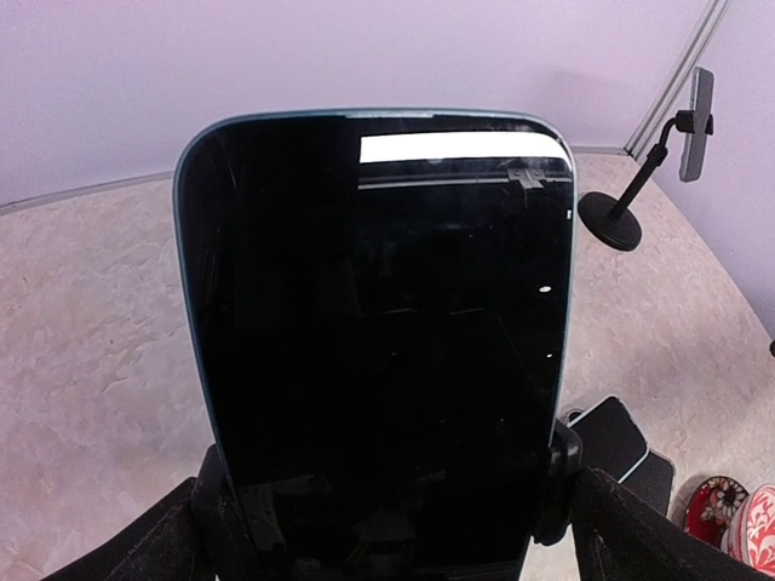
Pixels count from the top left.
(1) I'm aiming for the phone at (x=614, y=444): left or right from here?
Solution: Right
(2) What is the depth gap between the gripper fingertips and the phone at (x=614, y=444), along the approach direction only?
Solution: Roughly 17.9 cm
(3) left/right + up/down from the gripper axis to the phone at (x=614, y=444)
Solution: 20.8 cm right, 18.9 cm down
